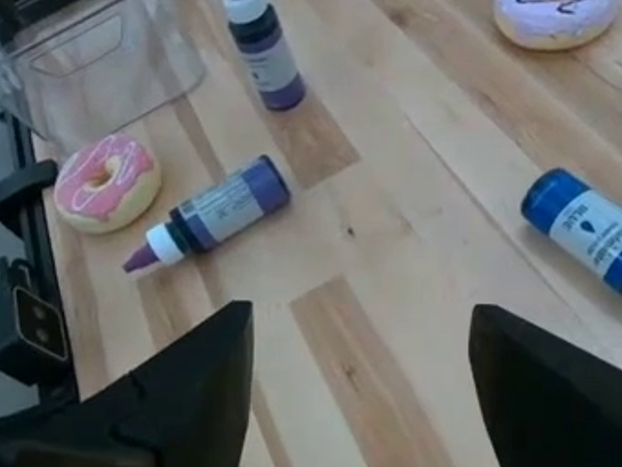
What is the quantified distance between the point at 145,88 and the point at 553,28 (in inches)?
12.33

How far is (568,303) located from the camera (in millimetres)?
318

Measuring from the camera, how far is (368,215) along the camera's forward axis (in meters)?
0.39

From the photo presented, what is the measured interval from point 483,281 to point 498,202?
0.06m

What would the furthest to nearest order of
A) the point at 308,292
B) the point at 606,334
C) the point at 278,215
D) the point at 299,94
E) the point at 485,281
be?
the point at 299,94, the point at 278,215, the point at 308,292, the point at 485,281, the point at 606,334

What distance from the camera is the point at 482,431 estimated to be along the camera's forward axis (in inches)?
11.61

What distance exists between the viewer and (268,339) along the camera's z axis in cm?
35.5

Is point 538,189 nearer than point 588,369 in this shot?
No

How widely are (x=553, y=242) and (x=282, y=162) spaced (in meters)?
0.19

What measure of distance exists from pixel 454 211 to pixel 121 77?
28.1 cm

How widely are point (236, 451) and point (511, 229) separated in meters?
0.29

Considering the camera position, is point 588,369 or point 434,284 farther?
point 434,284

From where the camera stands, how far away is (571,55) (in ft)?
1.35

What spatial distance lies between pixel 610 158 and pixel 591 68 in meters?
0.08

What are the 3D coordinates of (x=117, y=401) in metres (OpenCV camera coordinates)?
(-0.022, 0.019, 0.068)

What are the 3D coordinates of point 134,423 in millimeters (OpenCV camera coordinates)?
(-19, 20, 62)

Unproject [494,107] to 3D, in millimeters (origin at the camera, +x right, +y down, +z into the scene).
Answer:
(127, -87, 407)

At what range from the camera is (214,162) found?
0.45 m

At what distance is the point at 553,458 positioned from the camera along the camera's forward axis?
78 millimetres

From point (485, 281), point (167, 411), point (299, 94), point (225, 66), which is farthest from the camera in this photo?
point (225, 66)

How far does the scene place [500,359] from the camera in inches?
3.65

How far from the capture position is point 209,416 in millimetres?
75

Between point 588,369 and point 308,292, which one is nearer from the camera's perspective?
point 588,369
